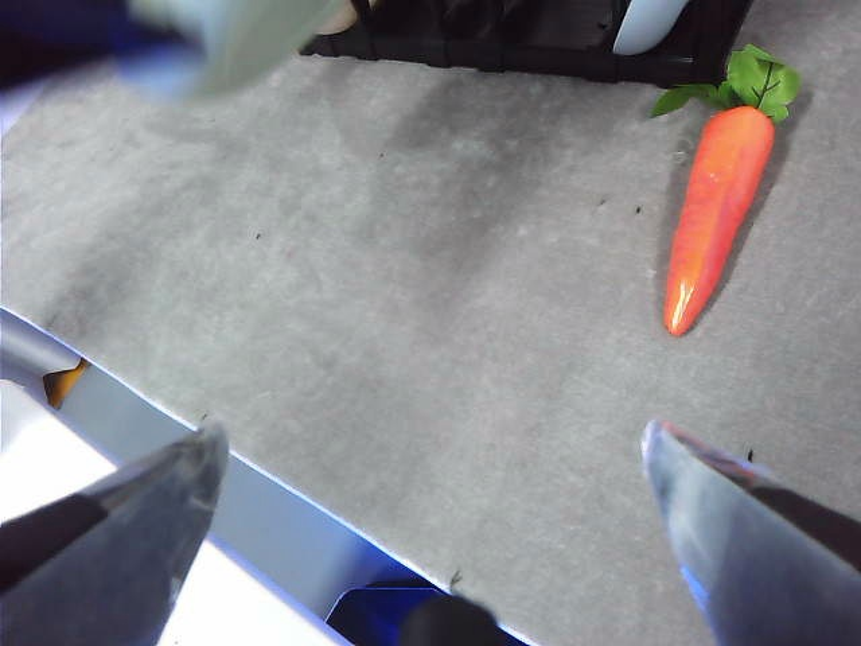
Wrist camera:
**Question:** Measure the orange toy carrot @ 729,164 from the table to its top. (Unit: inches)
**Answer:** It stands 1.5 inches high.

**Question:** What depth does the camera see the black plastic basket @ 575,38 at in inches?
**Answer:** About 18.4 inches from the camera.

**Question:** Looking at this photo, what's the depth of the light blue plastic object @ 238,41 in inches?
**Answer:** Maybe 9.8 inches.

